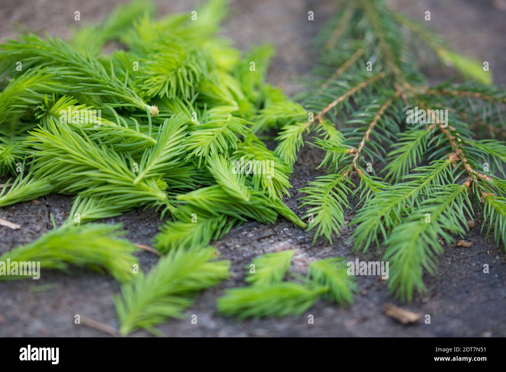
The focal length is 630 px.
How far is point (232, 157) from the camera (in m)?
0.271
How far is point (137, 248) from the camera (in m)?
0.248
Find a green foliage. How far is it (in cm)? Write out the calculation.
Pixel: (286, 292)
Edge pixels: (217, 300), (353, 278)
Apparent span = √((353 − 217)² + (300 − 278)²) = 138 px
Real span ≈ 5.2 cm
Depth = focal length × real span ÷ apparent span = 630 × 5.2 ÷ 138 = 23.7 cm
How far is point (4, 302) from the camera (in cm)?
23.3
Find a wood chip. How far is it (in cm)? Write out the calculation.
Pixel: (401, 314)
Edge pixels: (383, 308), (419, 320)
Apparent span = √((419 − 383)² + (320 − 308)²) = 38 px
Real span ≈ 1.4 cm
Depth = focal length × real span ÷ apparent span = 630 × 1.4 ÷ 38 = 23.2 cm
